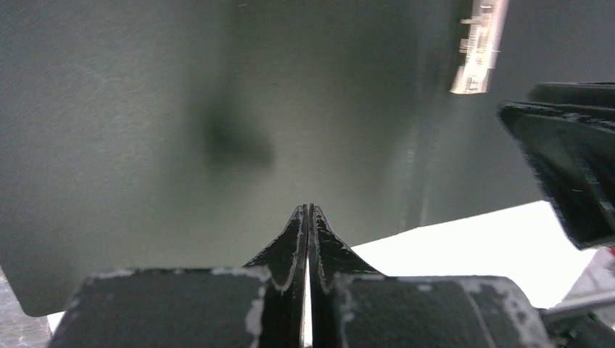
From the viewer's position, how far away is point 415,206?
0.769 ft

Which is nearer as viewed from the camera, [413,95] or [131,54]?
[131,54]

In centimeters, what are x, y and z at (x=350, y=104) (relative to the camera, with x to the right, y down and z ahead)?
(2.2, -4.2, 18.6)

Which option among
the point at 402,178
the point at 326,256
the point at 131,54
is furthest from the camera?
the point at 402,178

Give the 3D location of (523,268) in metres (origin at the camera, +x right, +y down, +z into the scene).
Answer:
(0.217, 0.096, 0.320)

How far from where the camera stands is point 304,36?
16.3cm

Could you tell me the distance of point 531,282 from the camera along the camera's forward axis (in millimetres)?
337

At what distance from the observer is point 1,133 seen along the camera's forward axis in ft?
0.45

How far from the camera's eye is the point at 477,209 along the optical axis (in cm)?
26.0

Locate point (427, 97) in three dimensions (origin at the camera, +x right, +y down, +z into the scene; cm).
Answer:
(7.4, -5.0, 20.3)

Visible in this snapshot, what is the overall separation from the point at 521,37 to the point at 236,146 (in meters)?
0.20

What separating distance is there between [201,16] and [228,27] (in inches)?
0.50

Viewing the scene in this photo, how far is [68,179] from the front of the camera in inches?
5.94

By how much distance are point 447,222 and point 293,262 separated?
0.20m

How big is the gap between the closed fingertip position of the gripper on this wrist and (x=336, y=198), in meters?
0.06

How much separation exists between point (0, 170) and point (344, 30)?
177mm

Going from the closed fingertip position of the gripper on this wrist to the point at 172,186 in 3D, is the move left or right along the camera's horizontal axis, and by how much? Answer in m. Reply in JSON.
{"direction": "left", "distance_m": 0.074}

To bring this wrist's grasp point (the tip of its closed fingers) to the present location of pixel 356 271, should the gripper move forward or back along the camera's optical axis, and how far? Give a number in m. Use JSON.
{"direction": "back", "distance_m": 0.073}

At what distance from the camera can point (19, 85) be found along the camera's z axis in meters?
0.13

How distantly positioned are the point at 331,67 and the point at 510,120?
102mm

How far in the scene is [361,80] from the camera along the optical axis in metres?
0.18

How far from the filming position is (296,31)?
0.528 feet

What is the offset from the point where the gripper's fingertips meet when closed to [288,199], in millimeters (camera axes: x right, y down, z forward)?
(-13, -3, 46)

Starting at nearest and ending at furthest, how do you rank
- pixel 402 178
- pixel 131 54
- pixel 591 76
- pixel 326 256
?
pixel 326 256
pixel 131 54
pixel 402 178
pixel 591 76

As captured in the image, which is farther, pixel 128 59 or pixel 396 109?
pixel 396 109

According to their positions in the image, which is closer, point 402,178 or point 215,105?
point 215,105

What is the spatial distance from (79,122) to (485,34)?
23.3 centimetres
